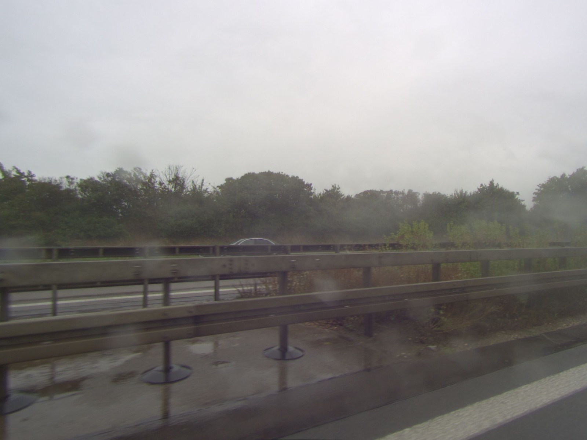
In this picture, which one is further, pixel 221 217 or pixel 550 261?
pixel 221 217

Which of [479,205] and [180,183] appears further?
[479,205]

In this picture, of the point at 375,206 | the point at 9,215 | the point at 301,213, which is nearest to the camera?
the point at 9,215

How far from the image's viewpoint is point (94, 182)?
86.2ft

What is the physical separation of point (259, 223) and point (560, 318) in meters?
25.6

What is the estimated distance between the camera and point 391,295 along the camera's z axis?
4650 millimetres

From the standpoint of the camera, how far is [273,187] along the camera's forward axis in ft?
107

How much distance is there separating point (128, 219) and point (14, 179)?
801 centimetres

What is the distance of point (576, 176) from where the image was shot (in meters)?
62.3

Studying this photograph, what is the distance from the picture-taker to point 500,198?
159ft

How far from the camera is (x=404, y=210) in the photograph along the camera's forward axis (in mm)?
42104

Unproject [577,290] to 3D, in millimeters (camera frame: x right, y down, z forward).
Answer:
(6238, 1478, 7770)

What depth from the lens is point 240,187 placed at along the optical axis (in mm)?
31333

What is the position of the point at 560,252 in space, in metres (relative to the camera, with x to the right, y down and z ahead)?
(5.39, 0.63, 7.16)

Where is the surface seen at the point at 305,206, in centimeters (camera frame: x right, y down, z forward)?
(114, -120, 3391)

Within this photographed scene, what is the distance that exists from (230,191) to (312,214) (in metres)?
8.16

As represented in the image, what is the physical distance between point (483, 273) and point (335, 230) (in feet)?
95.2

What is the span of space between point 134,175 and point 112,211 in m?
3.77

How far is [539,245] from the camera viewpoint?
753 cm

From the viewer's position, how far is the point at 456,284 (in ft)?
17.2

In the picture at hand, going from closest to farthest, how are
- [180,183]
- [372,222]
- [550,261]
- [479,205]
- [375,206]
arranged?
[550,261] < [180,183] < [372,222] < [375,206] < [479,205]

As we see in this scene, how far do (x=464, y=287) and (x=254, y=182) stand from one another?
2715 centimetres

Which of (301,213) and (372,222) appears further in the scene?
(372,222)
